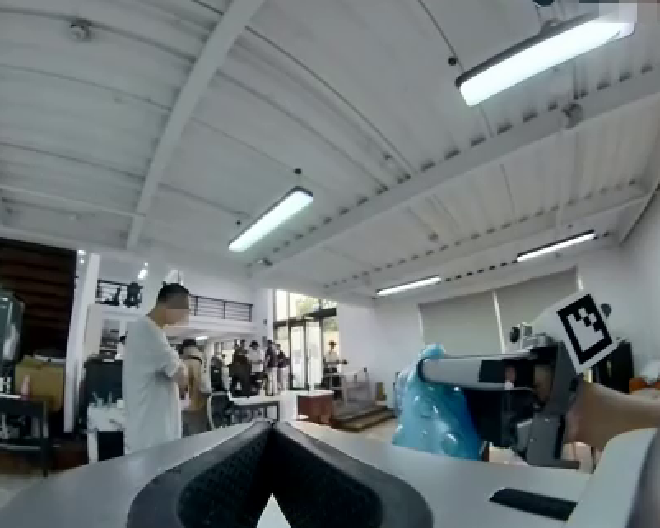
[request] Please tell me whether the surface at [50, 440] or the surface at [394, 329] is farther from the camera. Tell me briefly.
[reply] Looks like the surface at [394, 329].
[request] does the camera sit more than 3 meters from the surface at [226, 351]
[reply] Yes
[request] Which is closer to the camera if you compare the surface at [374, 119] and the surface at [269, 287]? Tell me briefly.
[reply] Should be the surface at [374, 119].
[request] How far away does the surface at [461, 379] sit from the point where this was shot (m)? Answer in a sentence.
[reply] The depth is 0.21 meters.
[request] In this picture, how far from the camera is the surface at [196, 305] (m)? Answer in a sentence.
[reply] I'd say 5.42 meters.
